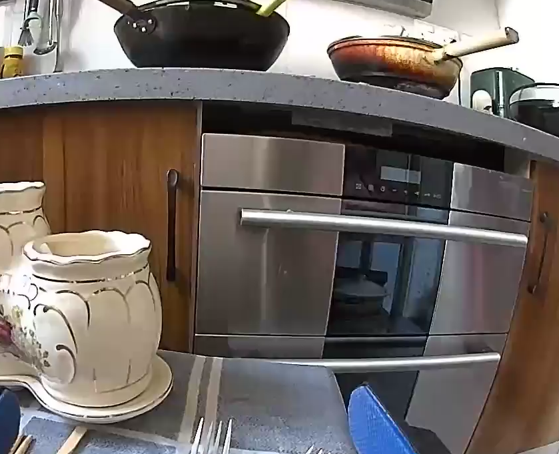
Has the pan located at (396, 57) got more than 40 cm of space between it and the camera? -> yep
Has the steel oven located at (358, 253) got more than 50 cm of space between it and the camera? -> yep
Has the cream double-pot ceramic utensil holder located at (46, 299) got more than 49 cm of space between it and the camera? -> nope
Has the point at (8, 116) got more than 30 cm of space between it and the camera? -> yep
